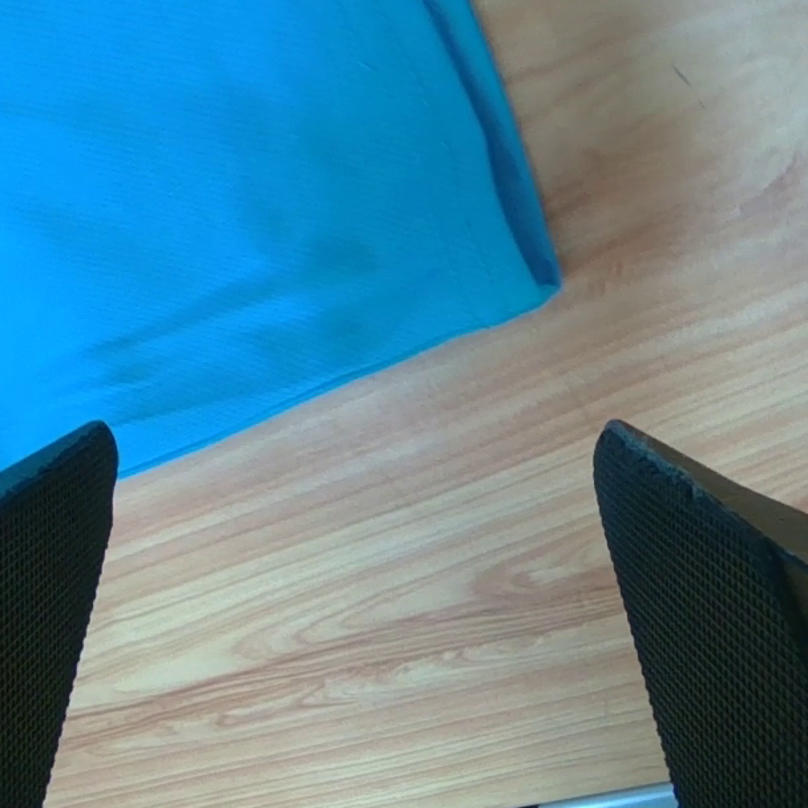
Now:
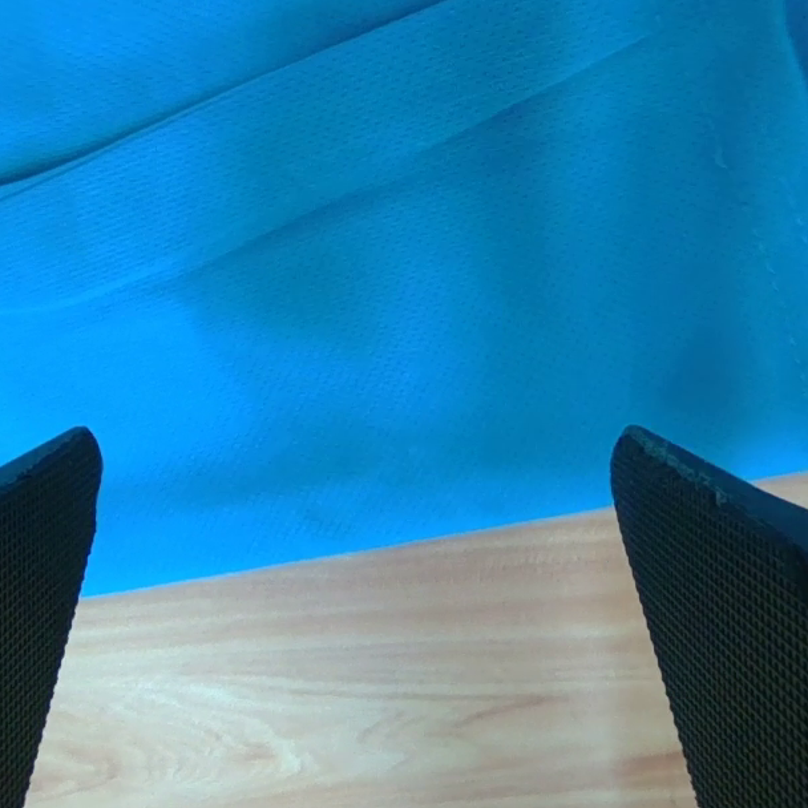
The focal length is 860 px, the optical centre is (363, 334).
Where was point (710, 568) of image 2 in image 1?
on the gripper
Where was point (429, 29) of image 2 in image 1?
out of view
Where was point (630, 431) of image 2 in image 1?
on the gripper
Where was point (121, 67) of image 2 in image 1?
out of view
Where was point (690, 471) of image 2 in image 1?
on the gripper
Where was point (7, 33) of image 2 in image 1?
out of view
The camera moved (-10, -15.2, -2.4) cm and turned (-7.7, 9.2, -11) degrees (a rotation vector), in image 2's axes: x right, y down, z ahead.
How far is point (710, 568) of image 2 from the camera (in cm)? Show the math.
In image 1: it moves with the camera, so can't triangulate
Estimated depth ≈ 10.6 cm
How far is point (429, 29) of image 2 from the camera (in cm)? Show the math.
In image 1: out of view, so can't triangulate
Estimated depth ≈ 14.7 cm
